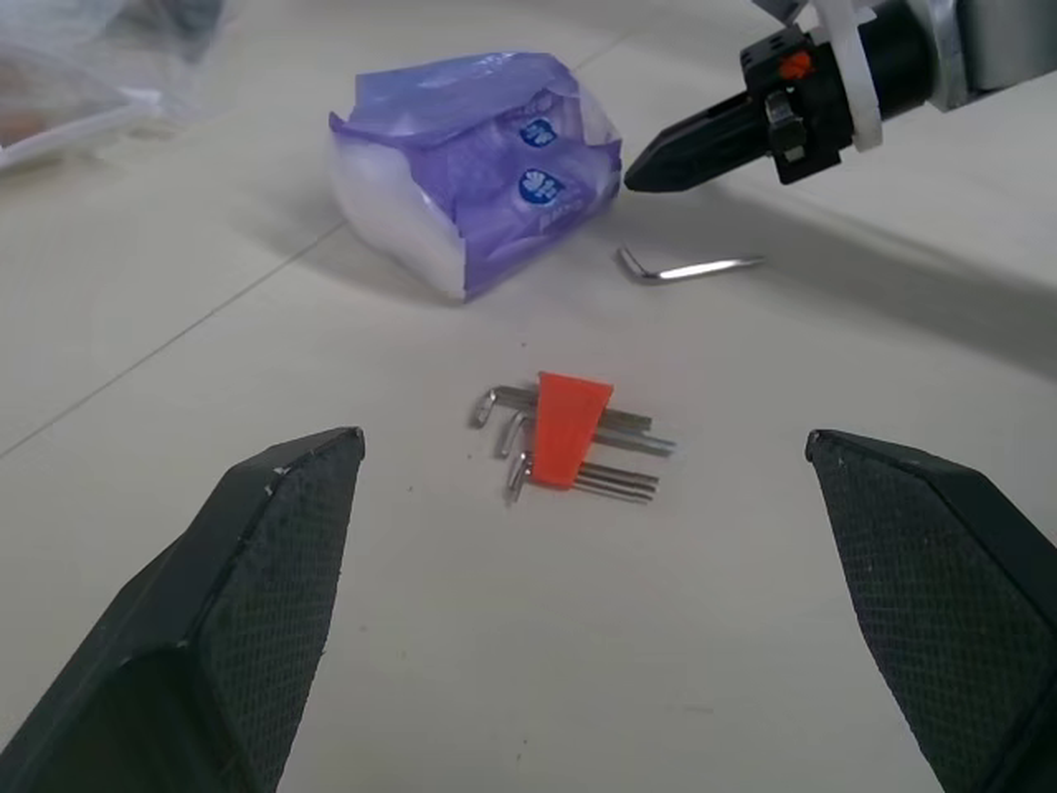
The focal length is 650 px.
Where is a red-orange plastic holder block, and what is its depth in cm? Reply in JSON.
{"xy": [570, 405], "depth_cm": 24.5}
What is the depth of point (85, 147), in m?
0.34
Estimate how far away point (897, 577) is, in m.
0.08
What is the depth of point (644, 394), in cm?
25.7
